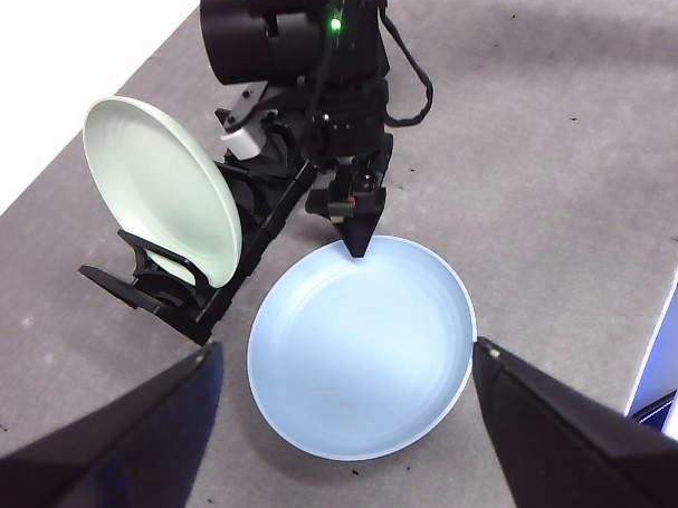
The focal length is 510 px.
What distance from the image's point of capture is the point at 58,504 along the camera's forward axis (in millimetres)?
69

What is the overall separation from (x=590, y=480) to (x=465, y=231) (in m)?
0.405

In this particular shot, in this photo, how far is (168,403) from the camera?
0.099m

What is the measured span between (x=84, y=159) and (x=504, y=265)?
58.7 centimetres

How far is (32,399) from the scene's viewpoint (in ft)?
1.742

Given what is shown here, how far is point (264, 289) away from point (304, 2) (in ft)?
0.914

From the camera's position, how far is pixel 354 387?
0.430m

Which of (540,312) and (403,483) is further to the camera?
(540,312)

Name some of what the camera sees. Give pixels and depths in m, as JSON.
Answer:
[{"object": "green plate", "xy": [162, 187], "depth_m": 0.498}]

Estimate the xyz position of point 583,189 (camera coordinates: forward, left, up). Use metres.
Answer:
(0.457, -0.221, 0.059)

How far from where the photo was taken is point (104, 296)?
0.575 metres

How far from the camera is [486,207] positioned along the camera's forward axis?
0.480 metres

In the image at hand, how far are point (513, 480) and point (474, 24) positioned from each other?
0.614m

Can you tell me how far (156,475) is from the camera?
0.096 m

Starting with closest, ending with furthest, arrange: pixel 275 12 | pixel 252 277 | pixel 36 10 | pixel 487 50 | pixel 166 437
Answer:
pixel 166 437
pixel 275 12
pixel 252 277
pixel 487 50
pixel 36 10

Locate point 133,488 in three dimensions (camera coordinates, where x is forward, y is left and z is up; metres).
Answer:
(0.088, 0.035, -0.040)

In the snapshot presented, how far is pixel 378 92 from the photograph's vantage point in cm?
37.2

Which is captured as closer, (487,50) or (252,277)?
(252,277)
